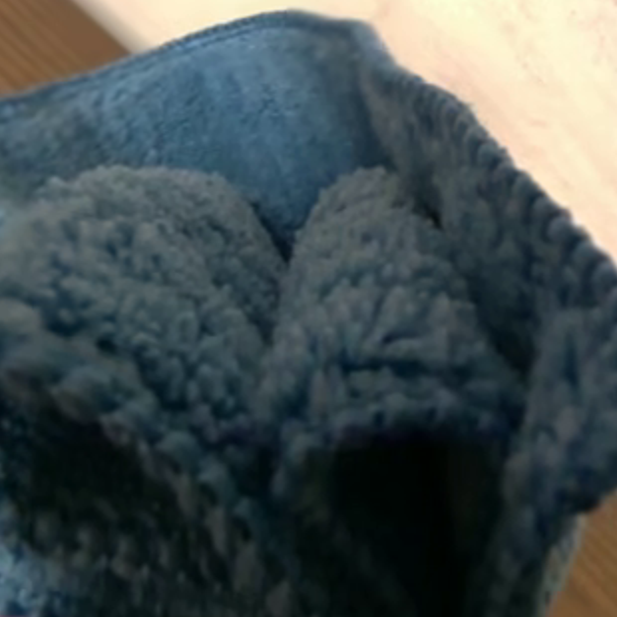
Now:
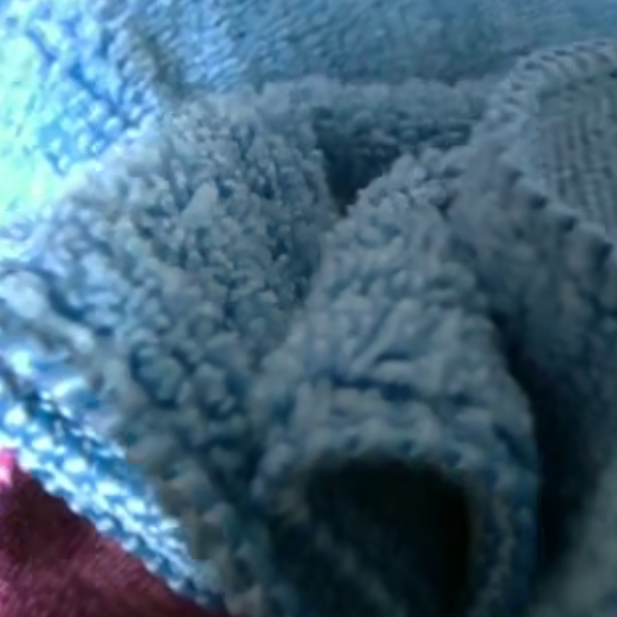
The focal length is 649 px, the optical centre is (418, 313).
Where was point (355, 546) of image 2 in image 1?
on the gripper
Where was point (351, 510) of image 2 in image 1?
on the gripper
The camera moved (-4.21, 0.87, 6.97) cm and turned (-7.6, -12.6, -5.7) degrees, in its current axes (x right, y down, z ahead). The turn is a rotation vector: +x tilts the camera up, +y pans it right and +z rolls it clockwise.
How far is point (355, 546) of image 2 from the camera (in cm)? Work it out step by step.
Match in image 1: it moves with the camera, so can't triangulate
Estimated depth ≈ 6.4 cm
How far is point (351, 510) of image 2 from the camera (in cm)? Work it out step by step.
Match in image 1: it moves with the camera, so can't triangulate
Estimated depth ≈ 6.4 cm
